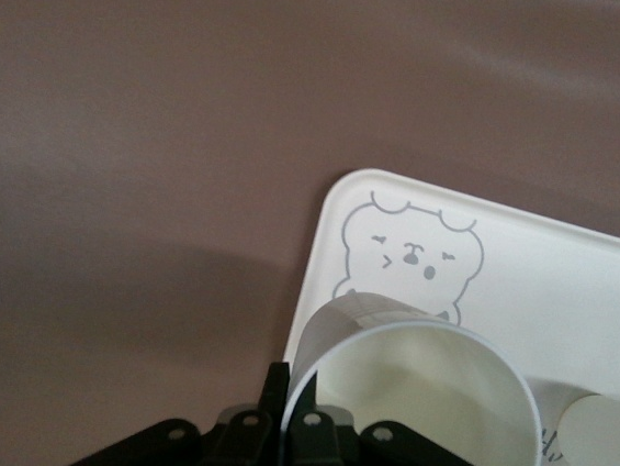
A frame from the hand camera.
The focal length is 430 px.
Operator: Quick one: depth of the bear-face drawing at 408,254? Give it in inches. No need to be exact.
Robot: about 11 in
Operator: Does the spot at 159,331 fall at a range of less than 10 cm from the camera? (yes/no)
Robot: no
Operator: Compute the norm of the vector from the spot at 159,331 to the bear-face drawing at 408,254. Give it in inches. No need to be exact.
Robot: about 7 in
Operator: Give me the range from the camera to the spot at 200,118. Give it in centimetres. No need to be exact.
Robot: about 28 cm
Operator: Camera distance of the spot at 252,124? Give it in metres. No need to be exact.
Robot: about 0.28 m
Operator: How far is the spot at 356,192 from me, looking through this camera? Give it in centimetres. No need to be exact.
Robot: about 28 cm
